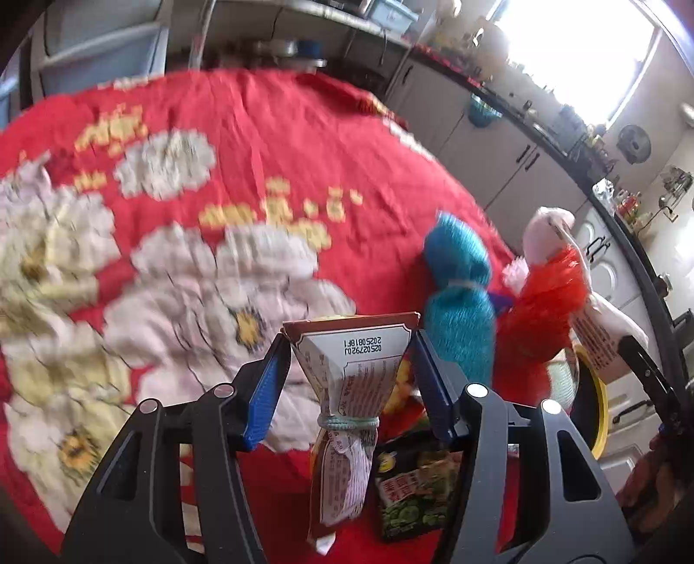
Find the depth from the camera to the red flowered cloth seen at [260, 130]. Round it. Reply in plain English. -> 11 inches from the camera.
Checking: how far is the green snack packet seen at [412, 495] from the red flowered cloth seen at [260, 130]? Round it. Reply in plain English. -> Around 14 inches.
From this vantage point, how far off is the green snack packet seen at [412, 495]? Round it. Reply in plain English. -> Around 4 inches.
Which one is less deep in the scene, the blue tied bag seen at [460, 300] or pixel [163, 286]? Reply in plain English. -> Closer: pixel [163, 286]
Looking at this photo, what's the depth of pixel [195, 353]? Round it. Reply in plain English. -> The depth is 5 inches.
